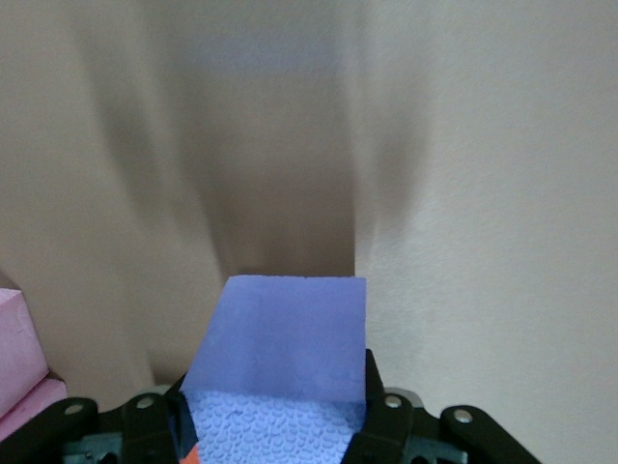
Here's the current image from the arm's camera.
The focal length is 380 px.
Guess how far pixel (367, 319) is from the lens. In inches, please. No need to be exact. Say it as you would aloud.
Eight inches

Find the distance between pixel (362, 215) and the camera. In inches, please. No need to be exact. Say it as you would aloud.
Seven inches

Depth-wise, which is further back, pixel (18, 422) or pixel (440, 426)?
Pixel (18, 422)

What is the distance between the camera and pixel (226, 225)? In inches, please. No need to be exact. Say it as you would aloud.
Seven inches

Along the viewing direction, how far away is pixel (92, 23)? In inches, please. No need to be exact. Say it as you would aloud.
Six inches

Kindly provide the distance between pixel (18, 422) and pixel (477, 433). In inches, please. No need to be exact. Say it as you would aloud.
Ten inches

